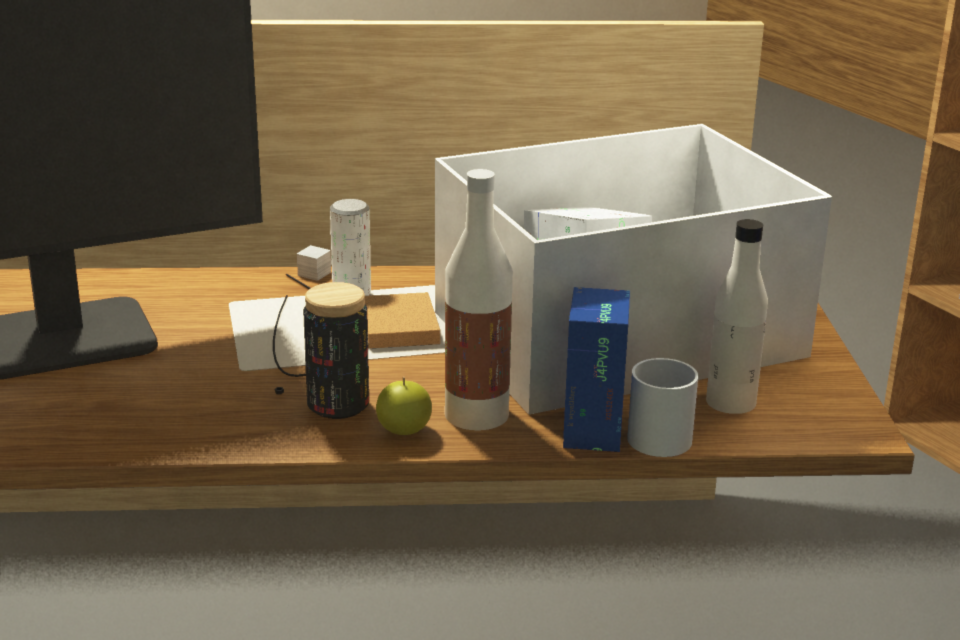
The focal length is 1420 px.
Between the mug seen at x=662, y=408 and the bottle seen at x=739, y=326, the physically larger object is the bottle.
The camera is separated from the can seen at x=351, y=243 by 1.9 m.
The real-world length of the box seen at x=596, y=369 comes to approximately 0.2 m.
The image puts the box seen at x=596, y=369 at a depth of 1.6 m.
